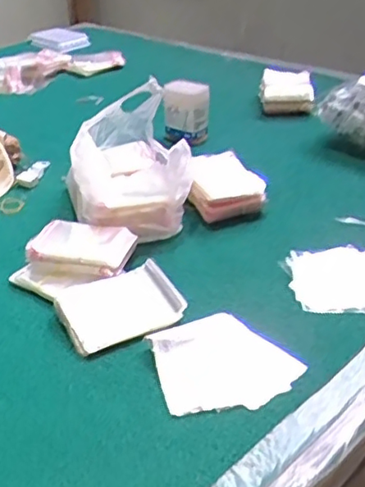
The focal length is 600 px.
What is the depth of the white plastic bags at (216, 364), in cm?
51.5
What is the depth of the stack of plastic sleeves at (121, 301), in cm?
57.4
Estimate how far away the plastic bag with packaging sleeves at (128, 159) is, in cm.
72.8
